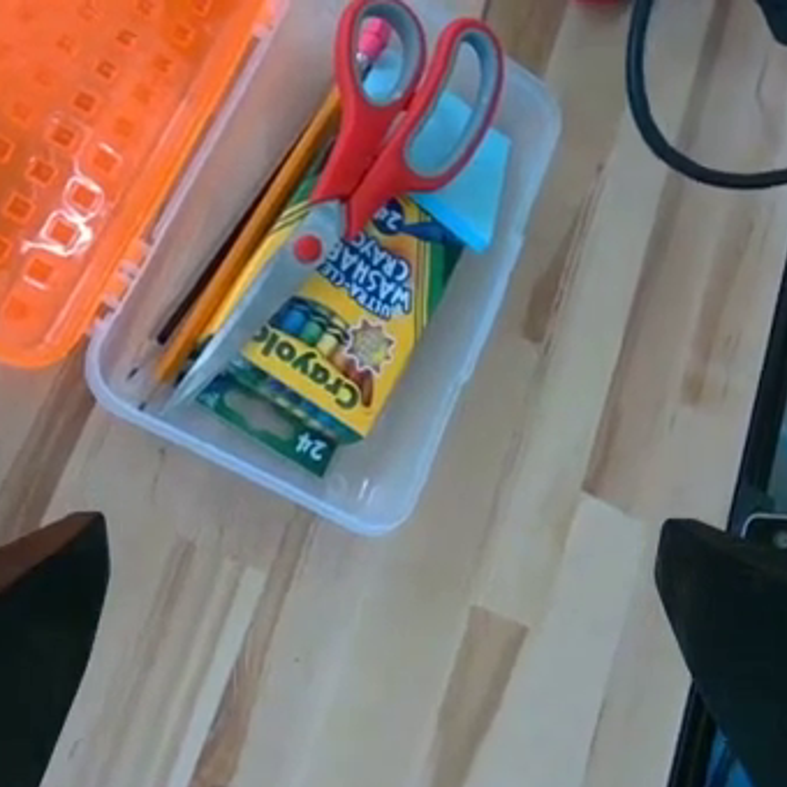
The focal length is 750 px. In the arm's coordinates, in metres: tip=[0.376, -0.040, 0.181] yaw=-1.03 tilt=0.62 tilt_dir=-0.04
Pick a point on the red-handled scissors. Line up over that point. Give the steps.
Red-handled scissors: at (394, 121)
Where the gripper would land: (177, 546)
Offset right in the picture ≈ 0.071 m
Offset up in the picture ≈ 0.164 m
Picture right, in the arm's axes = (cos(yaw), sin(yaw)) = (cos(-1.03), sin(-1.03)) = (0.515, -0.857)
Picture up, in the arm's axes = (-sin(yaw), cos(yaw)) = (0.857, 0.515)
Move = offset right × picture right + offset up × picture up = 0.071 × (0.515, -0.857) + 0.164 × (0.857, 0.515) = (0.177, 0.024) m
Target = tip + move = (0.376, -0.040) + (0.177, 0.024) = (0.553, -0.016) m
Distance to move = √(0.177² + 0.024²) = 0.179 m
Lined up before the move (within 0.02 m)? 0.179 ≥ 0.02, so no
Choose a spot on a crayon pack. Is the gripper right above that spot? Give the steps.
Crayon pack: at (332, 348)
Where the gripper would land: (177, 546)
Offset right in the picture ≈ 0.052 m
Offset up in the picture ≈ 0.075 m
Picture right, in the arm's axes = (cos(yaw), sin(yaw)) = (cos(-1.03), sin(-1.03)) = (0.515, -0.857)
Picture up, in the arm's axes = (-sin(yaw), cos(yaw)) = (0.857, 0.515)
Move = offset right × picture right + offset up × picture up = 0.052 × (0.515, -0.857) + 0.075 × (0.857, 0.515) = (0.091, -0.006) m
Target = tip + move = (0.376, -0.040) + (0.091, -0.006) = (0.467, -0.046) m
Distance to move = √(0.091² + (-0.006)²) = 0.091 m
Lined up (within 0.02 m)? 0.091 ≥ 0.02, so no
